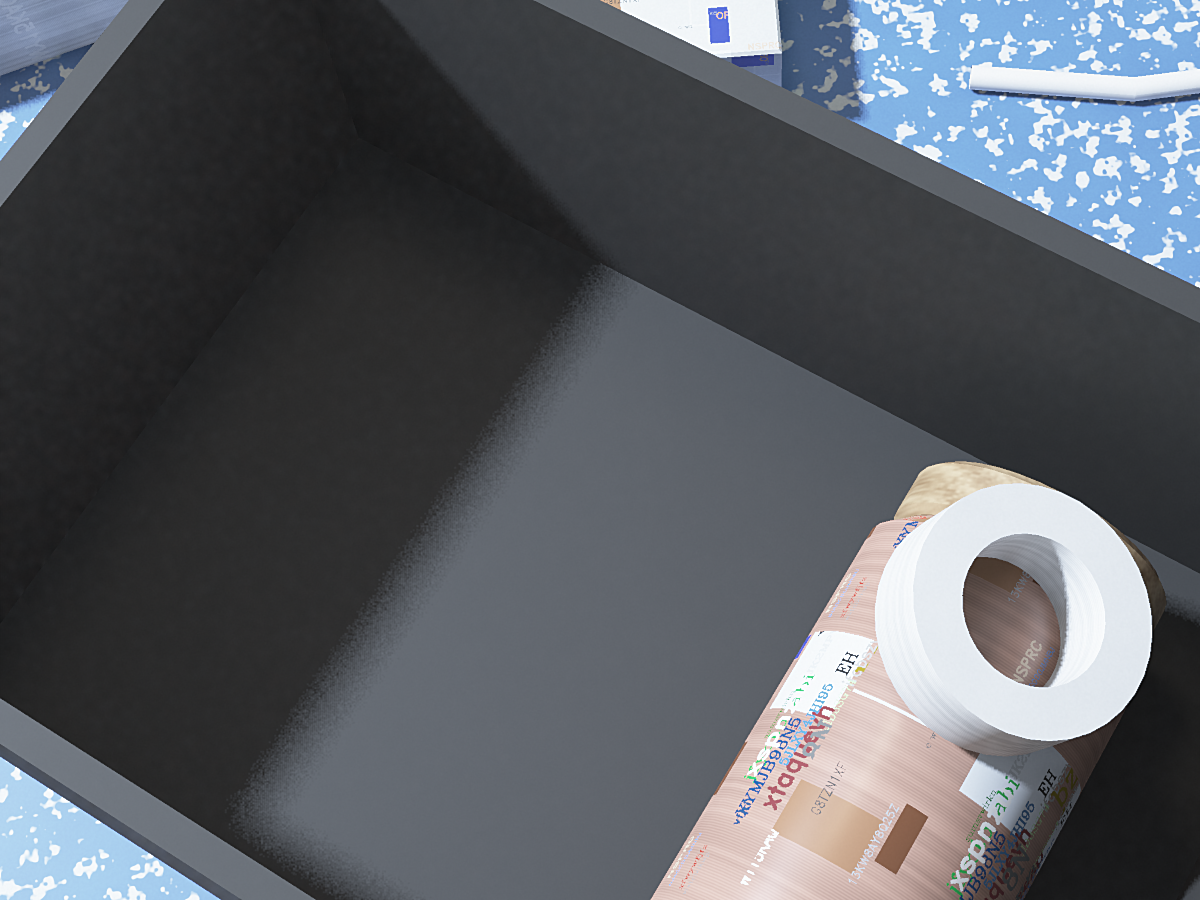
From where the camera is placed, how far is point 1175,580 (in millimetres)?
510

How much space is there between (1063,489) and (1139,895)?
100 millimetres

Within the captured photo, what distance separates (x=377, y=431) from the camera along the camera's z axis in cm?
54.1

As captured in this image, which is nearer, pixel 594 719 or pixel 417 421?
pixel 594 719

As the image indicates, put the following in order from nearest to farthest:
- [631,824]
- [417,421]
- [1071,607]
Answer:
[1071,607] → [631,824] → [417,421]

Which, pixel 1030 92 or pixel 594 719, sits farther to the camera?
pixel 1030 92

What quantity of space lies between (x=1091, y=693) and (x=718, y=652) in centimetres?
12.0

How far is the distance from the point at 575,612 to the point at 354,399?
3.34 inches

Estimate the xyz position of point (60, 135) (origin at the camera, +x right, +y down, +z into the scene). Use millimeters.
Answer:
(-117, -68, 446)

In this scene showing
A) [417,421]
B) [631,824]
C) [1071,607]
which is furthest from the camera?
[417,421]

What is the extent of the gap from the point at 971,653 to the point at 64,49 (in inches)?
13.16

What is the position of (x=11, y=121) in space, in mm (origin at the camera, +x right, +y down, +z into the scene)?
(-169, -94, 589)

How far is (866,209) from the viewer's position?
44.6 cm

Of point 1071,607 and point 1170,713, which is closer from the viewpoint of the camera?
point 1071,607

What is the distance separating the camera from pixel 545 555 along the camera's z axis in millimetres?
524

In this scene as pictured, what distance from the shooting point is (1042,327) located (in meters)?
0.45

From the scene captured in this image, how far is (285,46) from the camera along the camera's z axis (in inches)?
20.24

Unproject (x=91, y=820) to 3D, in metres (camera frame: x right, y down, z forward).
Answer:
(-0.126, 0.092, 0.509)

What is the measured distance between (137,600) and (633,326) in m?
0.15

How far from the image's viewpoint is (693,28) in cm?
55.0

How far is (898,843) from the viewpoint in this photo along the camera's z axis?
1.383ft

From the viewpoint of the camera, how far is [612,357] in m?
0.54

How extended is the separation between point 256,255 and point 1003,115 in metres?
0.21
